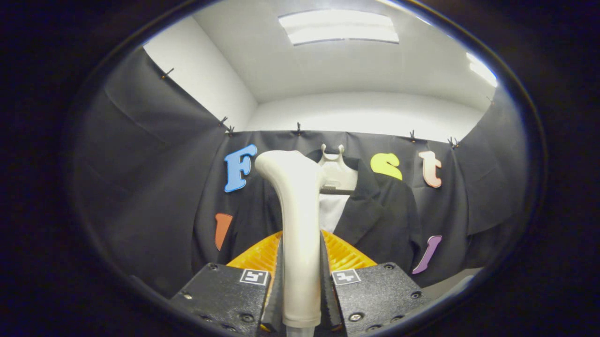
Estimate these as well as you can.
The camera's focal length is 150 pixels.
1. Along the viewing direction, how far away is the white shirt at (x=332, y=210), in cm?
26.5 cm
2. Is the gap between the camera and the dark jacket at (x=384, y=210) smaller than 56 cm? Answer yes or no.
Yes
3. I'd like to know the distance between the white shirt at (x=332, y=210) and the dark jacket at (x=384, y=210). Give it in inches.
4.0 in
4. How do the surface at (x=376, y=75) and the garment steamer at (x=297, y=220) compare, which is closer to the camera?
The garment steamer at (x=297, y=220)
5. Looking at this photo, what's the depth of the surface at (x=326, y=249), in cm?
10.1 cm
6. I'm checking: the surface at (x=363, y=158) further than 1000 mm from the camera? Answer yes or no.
No
